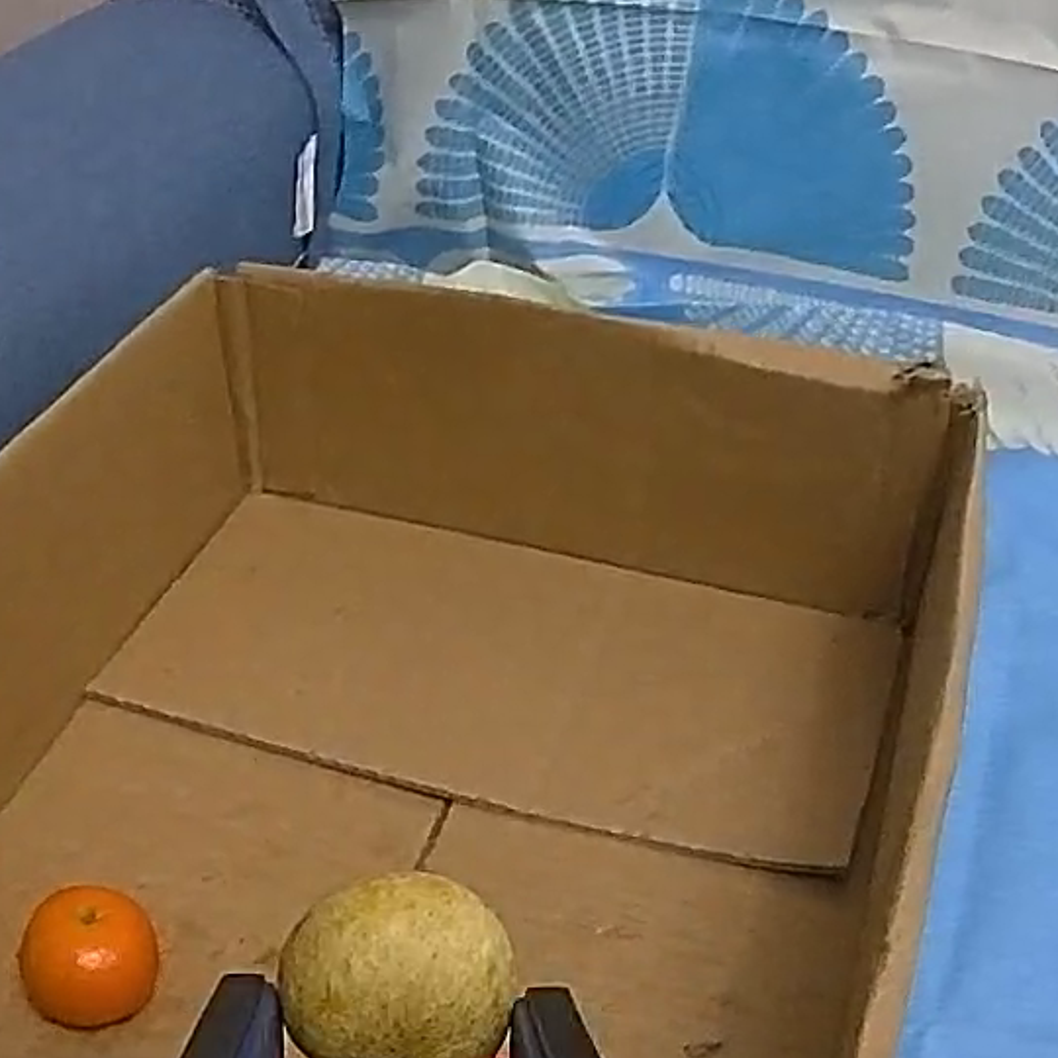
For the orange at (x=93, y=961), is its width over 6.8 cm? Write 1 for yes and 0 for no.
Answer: 0
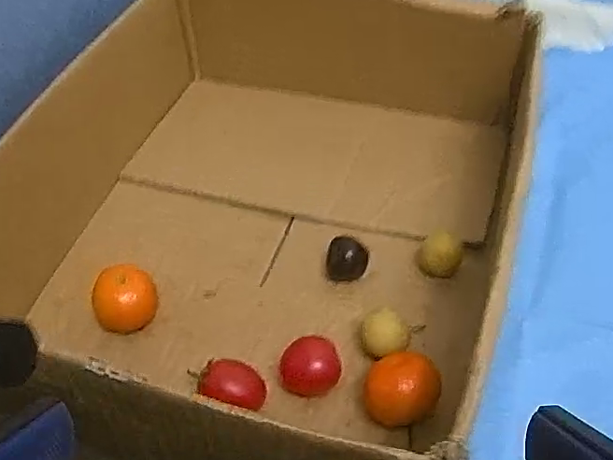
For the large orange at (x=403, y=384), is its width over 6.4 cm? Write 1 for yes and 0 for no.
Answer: 0
